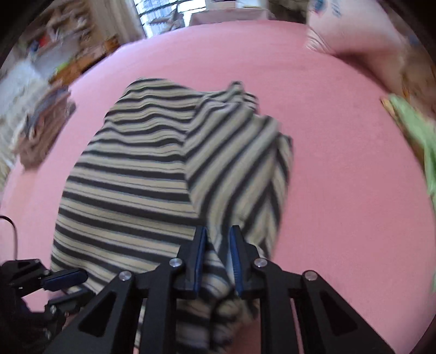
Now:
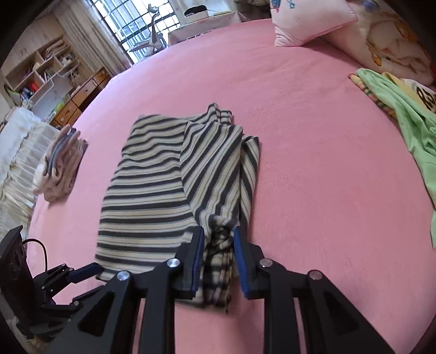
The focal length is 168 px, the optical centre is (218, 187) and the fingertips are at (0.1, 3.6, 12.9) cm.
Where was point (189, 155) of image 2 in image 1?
[201, 141]
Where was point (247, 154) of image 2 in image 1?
[275, 155]
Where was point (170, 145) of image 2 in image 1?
[173, 119]
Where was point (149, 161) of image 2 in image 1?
[140, 136]
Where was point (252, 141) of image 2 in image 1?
[283, 140]
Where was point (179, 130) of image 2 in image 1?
[189, 103]
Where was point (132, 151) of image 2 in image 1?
[118, 119]
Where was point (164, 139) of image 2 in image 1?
[166, 110]
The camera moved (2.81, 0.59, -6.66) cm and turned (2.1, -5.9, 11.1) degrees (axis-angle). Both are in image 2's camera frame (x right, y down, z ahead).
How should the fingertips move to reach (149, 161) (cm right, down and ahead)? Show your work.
Match in image 1: (140, 136)
Lens distortion: too large to triangulate
Estimated depth ≈ 25.4 cm
Right of the camera ≈ -11.3 cm
Down from the camera ≈ -4.3 cm
From the fingertips = (right, down, depth) − fingertips = (-11.3, -4.3, 25.4) − (0.1, 3.6, 12.9) = (-11.4, -7.9, 12.5) cm
Is that point where the fingertips would close? no
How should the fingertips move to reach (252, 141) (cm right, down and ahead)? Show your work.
Match in image 1: (283, 140)
Lens distortion: small
With the camera's turn undone = (283, 140) rotated by (-2.1, 5.9, -11.1) degrees = (293, 131)
Parallax in x = 293 − 252 = 41 px
Pixels from centre = 293 − 218 = 75 px
Depth = (focal length × move right − pixels from centre × move ahead) / parallax = (168 × 2.81 − 75 × (-6.66)) / 41 = (472.08 − (-499.5)) / 41 = 971.58 / 41 = 23.7 cm
Right of the camera ≈ 4.9 cm
Down from the camera ≈ -6.8 cm
From the fingertips = (right, down, depth) − fingertips = (4.9, -6.8, 23.7) − (0.1, 3.6, 12.9) = (4.8, -10.4, 10.8) cm
Is that point where the fingertips would close? no
